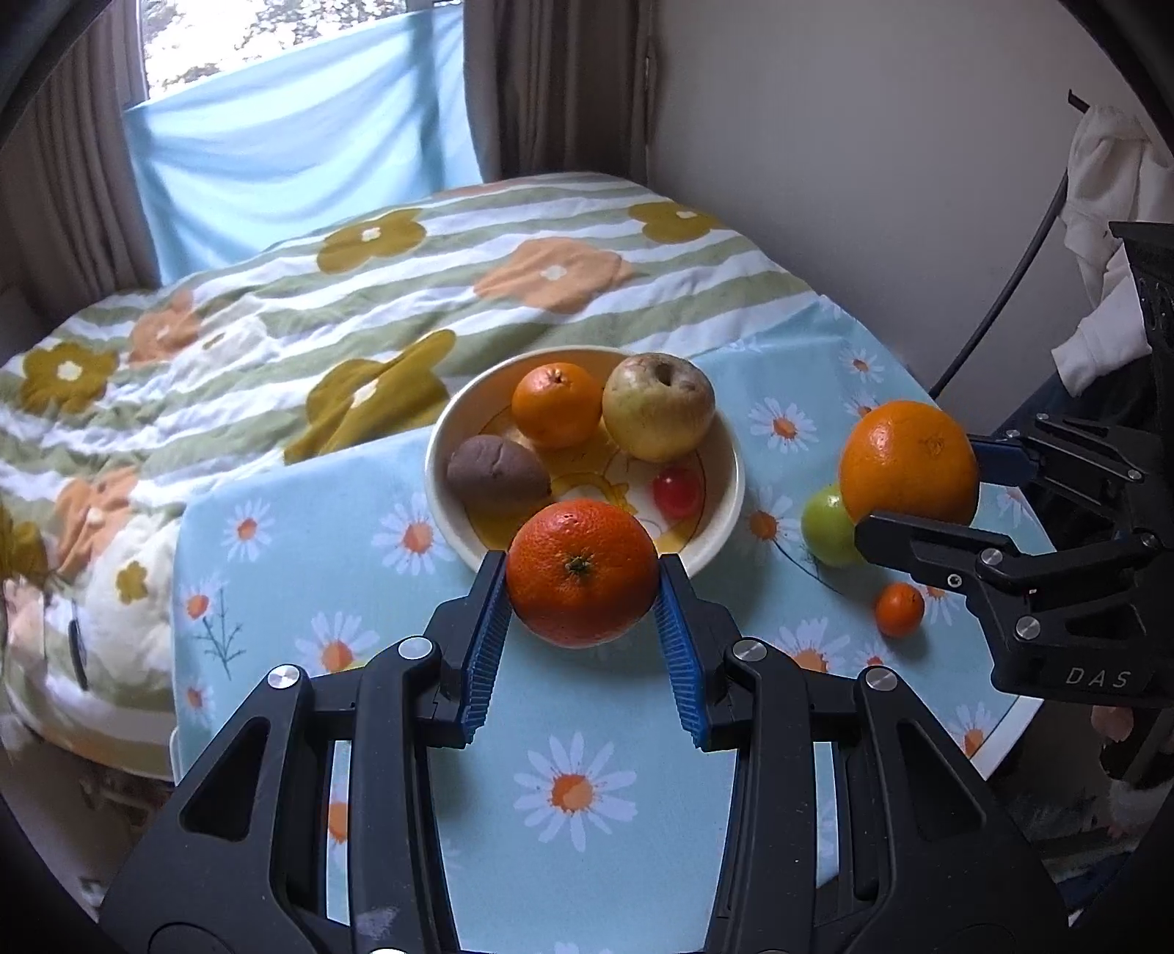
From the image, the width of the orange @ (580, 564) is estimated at 1.4in.
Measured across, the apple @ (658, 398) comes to 2.7in.
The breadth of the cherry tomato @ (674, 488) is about 1.2in.
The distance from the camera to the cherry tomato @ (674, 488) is 10.5in.
